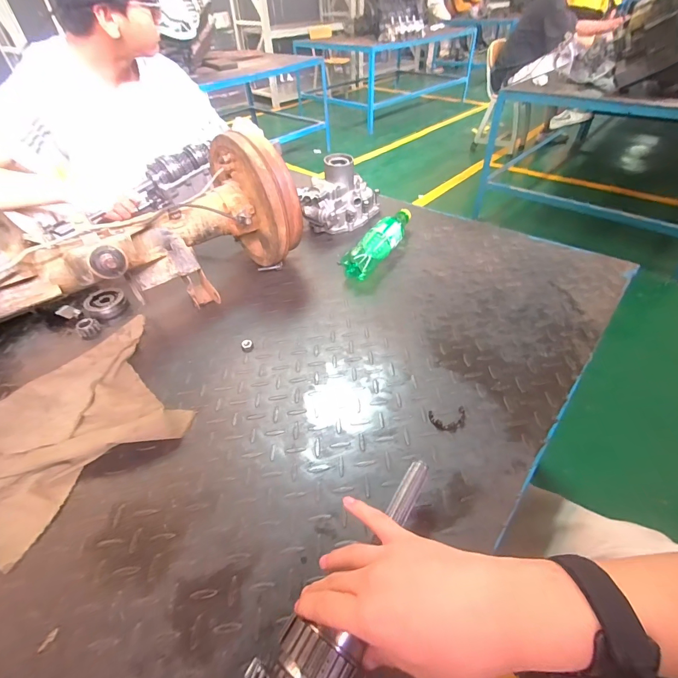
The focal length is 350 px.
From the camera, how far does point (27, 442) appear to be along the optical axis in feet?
1.53

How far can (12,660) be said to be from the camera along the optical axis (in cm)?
30.5

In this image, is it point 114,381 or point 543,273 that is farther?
point 543,273

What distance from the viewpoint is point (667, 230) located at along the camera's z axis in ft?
5.87

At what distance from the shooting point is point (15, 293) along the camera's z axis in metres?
0.48

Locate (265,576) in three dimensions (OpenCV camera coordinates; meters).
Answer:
(-0.071, 0.230, 0.342)

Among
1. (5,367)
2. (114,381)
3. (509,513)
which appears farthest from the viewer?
(5,367)

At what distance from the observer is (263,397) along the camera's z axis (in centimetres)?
50.0

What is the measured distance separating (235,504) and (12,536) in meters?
0.24

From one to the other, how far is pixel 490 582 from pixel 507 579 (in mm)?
11

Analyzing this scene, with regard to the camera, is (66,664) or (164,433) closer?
(66,664)

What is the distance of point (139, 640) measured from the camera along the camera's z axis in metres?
0.31

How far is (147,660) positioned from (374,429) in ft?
0.99

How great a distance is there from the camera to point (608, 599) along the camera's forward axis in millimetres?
210

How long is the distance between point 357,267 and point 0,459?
58.3 centimetres

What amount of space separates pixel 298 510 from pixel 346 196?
25.84 inches

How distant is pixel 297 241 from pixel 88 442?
45.4 centimetres

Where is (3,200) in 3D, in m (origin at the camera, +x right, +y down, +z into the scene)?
(-0.814, -0.336, 0.858)

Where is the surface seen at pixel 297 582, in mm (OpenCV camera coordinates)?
(-40, 232, 337)

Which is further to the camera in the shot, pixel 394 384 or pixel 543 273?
pixel 543 273

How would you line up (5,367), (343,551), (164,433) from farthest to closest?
(5,367)
(164,433)
(343,551)

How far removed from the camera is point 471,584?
8.93 inches

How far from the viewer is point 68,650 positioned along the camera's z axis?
31.0cm
